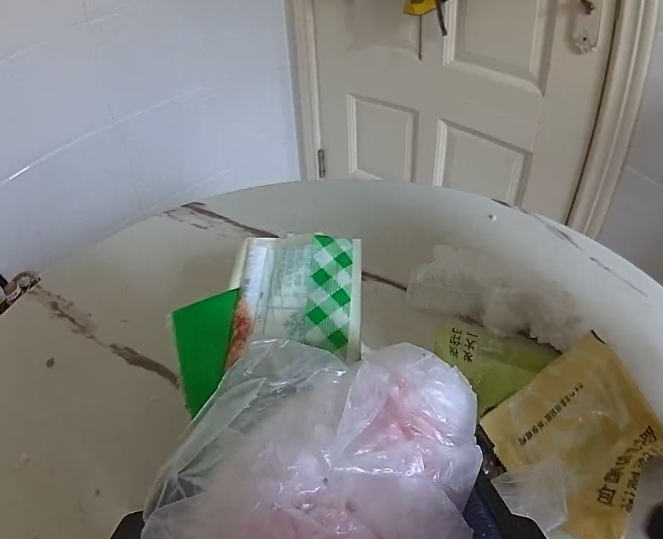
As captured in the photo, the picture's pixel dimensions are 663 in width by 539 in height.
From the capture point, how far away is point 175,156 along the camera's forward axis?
1163mm

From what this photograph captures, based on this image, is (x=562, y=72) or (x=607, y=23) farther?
(x=562, y=72)

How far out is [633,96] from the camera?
24.75 inches

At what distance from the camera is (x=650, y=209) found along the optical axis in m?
0.687

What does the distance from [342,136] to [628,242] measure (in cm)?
101.2

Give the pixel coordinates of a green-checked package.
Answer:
(318, 290)

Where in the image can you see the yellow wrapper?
(573, 434)

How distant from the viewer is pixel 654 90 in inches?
22.90

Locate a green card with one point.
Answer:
(203, 352)

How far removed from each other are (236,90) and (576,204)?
0.947 metres

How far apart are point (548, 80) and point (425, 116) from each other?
0.416 metres

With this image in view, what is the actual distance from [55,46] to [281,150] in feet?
2.564

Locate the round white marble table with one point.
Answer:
[51,434]

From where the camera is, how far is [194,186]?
1.250 m

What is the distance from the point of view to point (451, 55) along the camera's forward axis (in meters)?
0.981

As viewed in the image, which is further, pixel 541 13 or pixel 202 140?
pixel 202 140

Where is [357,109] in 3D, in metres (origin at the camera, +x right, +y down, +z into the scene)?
(0.087, -0.536, 1.382)

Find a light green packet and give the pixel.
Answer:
[484, 358]

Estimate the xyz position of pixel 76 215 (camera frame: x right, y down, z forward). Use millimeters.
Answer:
(-694, -176, 1049)

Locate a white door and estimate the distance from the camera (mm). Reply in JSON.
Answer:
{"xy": [463, 56], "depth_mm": 951}

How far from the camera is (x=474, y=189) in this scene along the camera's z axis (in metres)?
1.117

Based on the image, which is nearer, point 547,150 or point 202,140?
point 547,150

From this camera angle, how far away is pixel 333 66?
52.14 inches
